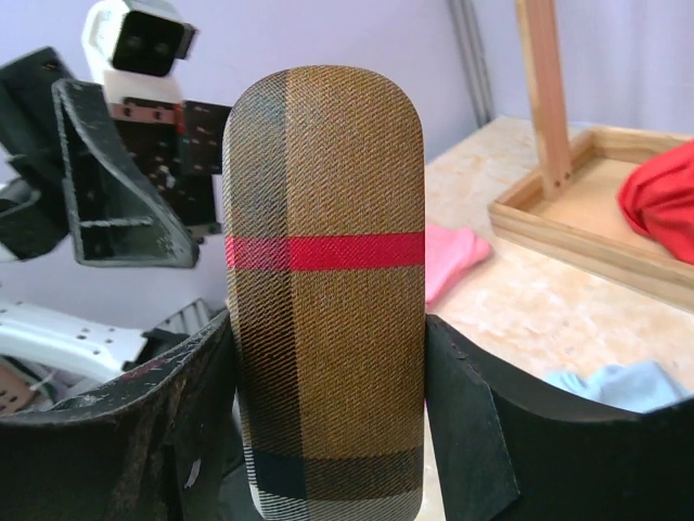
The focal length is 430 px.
Question: Looking at this photo, is pixel (543, 168) or pixel (29, 388) farther from where the picture was taken?
Answer: Probably pixel (29, 388).

Question: Estimate how far from the lens pixel (604, 186) is. No need to be exact.
Answer: Depth: 62 centimeters.

Question: How far away from the viewer does pixel (543, 344) sit? No need to be exact.
Answer: Depth: 47 centimeters.

